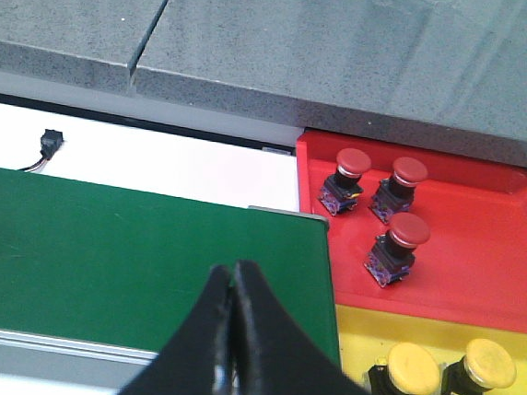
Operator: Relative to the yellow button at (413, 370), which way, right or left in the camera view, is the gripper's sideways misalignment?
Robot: Left.
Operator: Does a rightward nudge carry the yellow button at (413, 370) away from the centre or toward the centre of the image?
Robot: Away from the centre.
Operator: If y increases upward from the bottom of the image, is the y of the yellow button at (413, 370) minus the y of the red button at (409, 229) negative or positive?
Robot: Negative.
